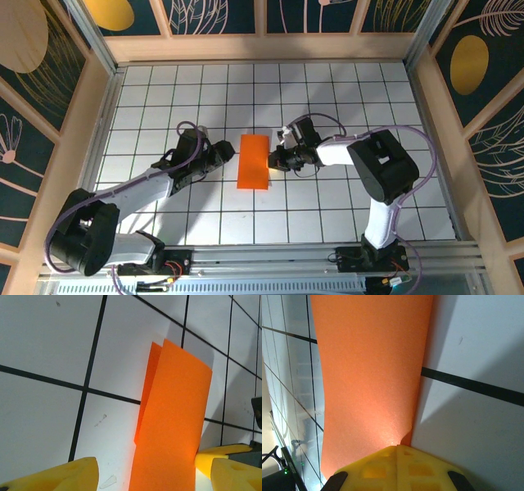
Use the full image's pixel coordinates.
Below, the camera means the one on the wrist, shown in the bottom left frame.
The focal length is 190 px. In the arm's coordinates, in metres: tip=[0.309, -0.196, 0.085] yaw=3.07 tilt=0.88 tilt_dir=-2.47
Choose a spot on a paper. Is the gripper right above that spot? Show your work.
Paper: at (171, 435)
Where the gripper would land: (89, 447)
Error right in the image ~ 0.086 m
Error up in the image ~ 0.003 m
Image right, in the arm's axes = (cos(yaw), sin(yaw)) = (cos(3.07), sin(3.07)) = (-0.997, 0.072)
Image up, in the arm's axes = (-sin(yaw), cos(yaw)) = (-0.072, -0.997)
Move = error right * image right + error up * image up = 0.086 * (-0.997, 0.072) + 0.003 * (-0.072, -0.997) = (-0.086, 0.003) m
New position = tip + move = (0.309, -0.196) + (-0.086, 0.003) = (0.223, -0.193) m
Distance to move = sqrt((-0.086)**2 + 0.003**2) = 0.086 m
Lined up (within 0.02 m)? 0.086 >= 0.02, so no
